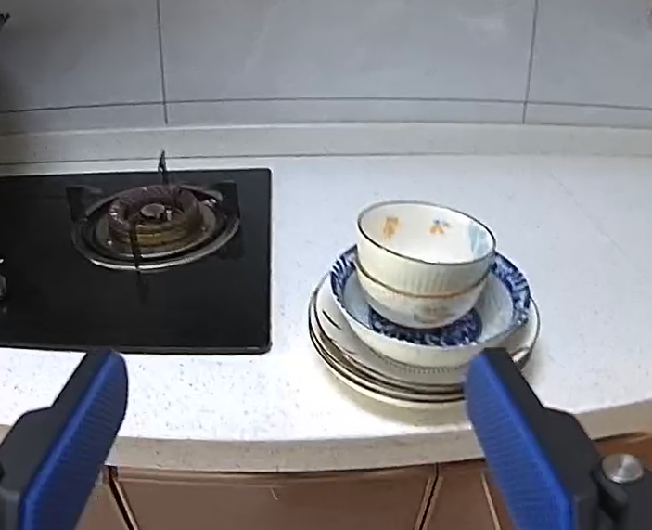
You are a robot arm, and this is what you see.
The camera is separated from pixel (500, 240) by 66 centimetres.
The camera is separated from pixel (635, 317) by 53 centimetres.
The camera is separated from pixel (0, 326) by 49 centimetres.
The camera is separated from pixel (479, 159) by 86 centimetres.
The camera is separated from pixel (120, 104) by 81 centimetres.
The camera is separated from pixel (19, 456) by 8 centimetres.
